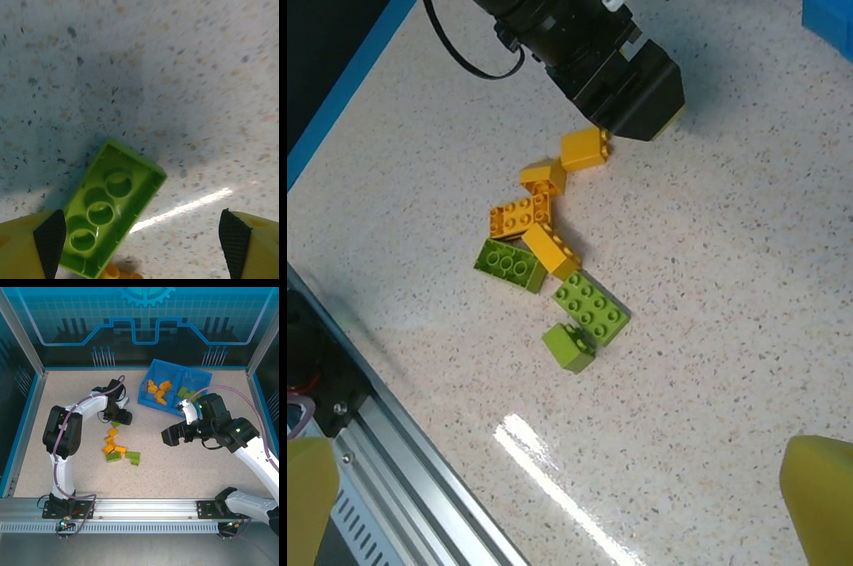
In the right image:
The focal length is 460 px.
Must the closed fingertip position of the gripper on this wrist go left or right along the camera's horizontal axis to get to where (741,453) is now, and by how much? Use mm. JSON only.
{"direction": "right", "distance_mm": 117}

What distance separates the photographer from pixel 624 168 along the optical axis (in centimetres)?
41.1

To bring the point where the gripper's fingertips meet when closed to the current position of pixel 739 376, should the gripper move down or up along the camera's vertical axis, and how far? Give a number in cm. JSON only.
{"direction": "down", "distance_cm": 3.0}

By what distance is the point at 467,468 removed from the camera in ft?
1.288

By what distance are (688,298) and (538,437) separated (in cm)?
16.3

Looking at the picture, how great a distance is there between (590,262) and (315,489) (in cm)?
32.7

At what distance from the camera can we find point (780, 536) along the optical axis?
28.9 centimetres

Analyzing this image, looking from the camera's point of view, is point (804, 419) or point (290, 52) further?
point (290, 52)

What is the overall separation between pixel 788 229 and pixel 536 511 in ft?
0.939

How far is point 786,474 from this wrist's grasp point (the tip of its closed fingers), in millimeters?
46

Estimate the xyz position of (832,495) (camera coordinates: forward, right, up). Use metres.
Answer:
(0.079, 0.045, -0.036)

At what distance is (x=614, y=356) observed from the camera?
36.7 cm

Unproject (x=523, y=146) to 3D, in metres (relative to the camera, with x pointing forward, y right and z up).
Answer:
(0.469, -0.048, 0.138)

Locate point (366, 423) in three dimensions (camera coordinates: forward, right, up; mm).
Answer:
(454, -205, -142)

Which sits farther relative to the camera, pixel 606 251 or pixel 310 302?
pixel 310 302

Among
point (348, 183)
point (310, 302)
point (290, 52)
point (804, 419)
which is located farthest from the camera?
point (290, 52)

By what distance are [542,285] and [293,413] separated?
13.31 inches

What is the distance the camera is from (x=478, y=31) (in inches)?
21.74

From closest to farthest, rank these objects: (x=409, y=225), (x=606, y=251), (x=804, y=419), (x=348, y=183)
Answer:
(x=804, y=419)
(x=606, y=251)
(x=409, y=225)
(x=348, y=183)

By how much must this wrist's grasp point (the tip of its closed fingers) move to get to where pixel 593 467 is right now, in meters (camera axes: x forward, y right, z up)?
(0.256, 0.020, -0.104)

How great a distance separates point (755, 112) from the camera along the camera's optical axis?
14.79 inches

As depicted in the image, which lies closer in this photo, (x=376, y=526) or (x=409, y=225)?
(x=376, y=526)

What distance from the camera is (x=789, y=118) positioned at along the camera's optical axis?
36.3 centimetres

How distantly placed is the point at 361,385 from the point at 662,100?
1.266 feet

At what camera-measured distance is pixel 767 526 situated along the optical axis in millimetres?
293

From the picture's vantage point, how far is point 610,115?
320mm

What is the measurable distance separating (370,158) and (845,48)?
19.94 inches
